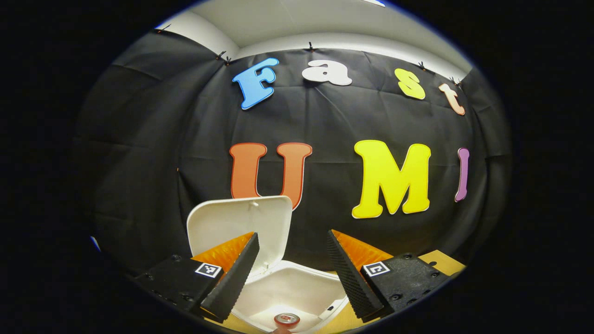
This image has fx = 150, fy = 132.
Camera-to-spot at pixel (x=345, y=73) range, in inches? Reply in plain English.
Answer: The spot at pixel (x=345, y=73) sits about 20.6 inches away.
depth from camera for the spot at pixel (x=355, y=125)
I need it in inches. Reply in plain English.
Answer: I'd say 19.0 inches.
Camera distance of the spot at pixel (x=235, y=87), in inches? Reply in plain English.
Answer: Estimated at 22.8 inches.
If I'm looking through this camera, how far away is the spot at pixel (x=329, y=86), in inches? Reply in plain English.
Answer: Roughly 20.6 inches from the viewpoint.
Q: distance between the spot at pixel (x=346, y=83) and the spot at pixel (x=345, y=73), in inches? Reply in plain English.
Answer: ~3.4 inches
What distance separates the spot at pixel (x=200, y=185) from the camera, in inches? Reply in plain English.
Answer: 19.8 inches or so.
